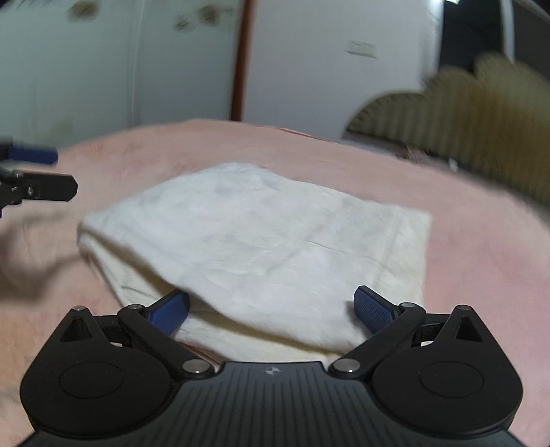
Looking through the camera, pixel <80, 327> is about 7.0cm away.
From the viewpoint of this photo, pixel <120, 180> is 35.7cm away.
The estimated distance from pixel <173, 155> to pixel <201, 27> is 124.5cm.
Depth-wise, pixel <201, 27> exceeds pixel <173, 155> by 62.4cm.
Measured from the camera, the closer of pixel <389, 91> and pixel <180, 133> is pixel <180, 133>.
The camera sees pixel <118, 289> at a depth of 14.5cm.
